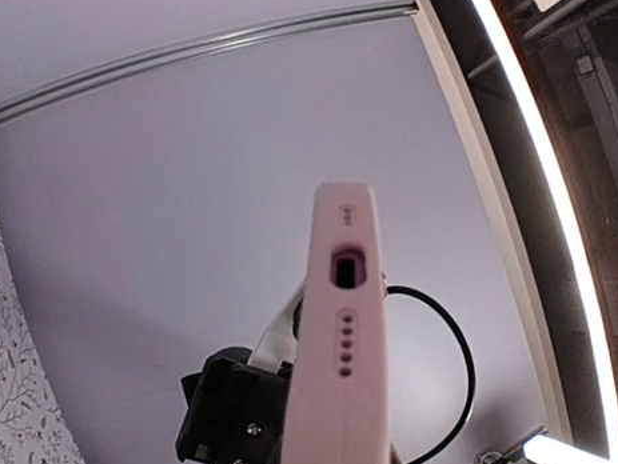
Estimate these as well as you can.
Subtracting the depth of pixel <116, 392> from that of pixel <419, 182> gives 17.6 cm.
The vector from pixel <557, 114> to pixel <575, 407> has a length of 198.9 cm.
The camera depth at pixel <575, 407> is 258.0 cm.
From the lens, pixel <325, 242> is about 8.8 cm away.
In this image, the depth of pixel <557, 114> is roughly 259.6 cm.
From the lens, pixel <410, 19> is about 94.3 cm away.
From pixel <410, 19> to pixel <116, 392> it is 98.2 cm.
